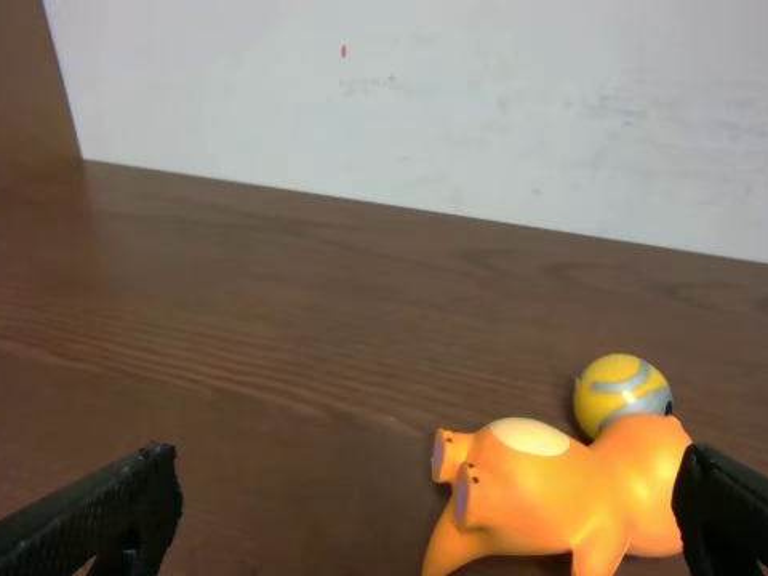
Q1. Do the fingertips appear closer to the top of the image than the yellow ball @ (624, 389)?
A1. no

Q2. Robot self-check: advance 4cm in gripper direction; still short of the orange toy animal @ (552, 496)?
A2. yes

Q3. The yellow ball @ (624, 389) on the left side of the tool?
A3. no

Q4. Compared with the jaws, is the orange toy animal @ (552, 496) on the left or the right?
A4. right

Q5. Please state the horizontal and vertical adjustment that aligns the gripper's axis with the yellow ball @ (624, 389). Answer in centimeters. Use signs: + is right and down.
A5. 11.9, 11.1

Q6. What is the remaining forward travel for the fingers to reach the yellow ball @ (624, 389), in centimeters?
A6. 17.3

